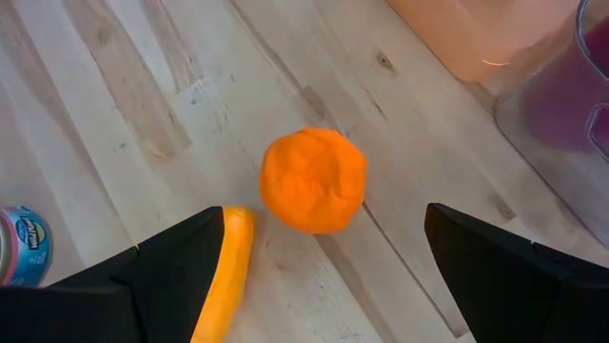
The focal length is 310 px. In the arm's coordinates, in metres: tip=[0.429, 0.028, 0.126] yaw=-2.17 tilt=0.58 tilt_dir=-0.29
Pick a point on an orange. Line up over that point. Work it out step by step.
Orange: at (314, 163)
Going straight down, the gripper lands at: (346, 225)
Offset right in the picture ≈ -0.019 m
Offset up in the picture ≈ 0.038 m
Picture right, in the arm's axes = (cos(yaw), sin(yaw)) = (cos(-2.17), sin(-2.17)) = (-0.564, -0.826)
Picture up, in the arm's axes = (-sin(yaw), cos(yaw)) = (0.826, -0.564)
Move = offset right * picture right + offset up * picture up = -0.019 * (-0.564, -0.826) + 0.038 * (0.826, -0.564) = (0.042, -0.006) m
Target = tip + move = (0.429, 0.028) + (0.042, -0.006) = (0.471, 0.022) m
Length of the move = sqrt(0.042^2 + (-0.006)^2) = 0.042 m
Lined up before the move (within 0.02 m)? 0.042 >= 0.02, so no
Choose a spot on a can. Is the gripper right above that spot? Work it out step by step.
Can: at (26, 246)
Going straight down, the gripper lands at: (346, 225)
Offset right in the picture ≈ -0.252 m
Offset up in the picture ≈ -0.017 m
Picture right, in the arm's axes = (cos(yaw), sin(yaw)) = (cos(-2.17), sin(-2.17)) = (-0.564, -0.826)
Picture up, in the arm's axes = (-sin(yaw), cos(yaw)) = (0.826, -0.564)
Move = offset right * picture right + offset up * picture up = -0.252 * (-0.564, -0.826) + (-0.017) * (0.826, -0.564) = (0.128, 0.218) m
Target = tip + move = (0.429, 0.028) + (0.128, 0.218) = (0.557, 0.246) m
Length of the move = sqrt(0.128^2 + 0.218^2) = 0.253 m
Lined up (within 0.02 m)? 0.253 >= 0.02, so no
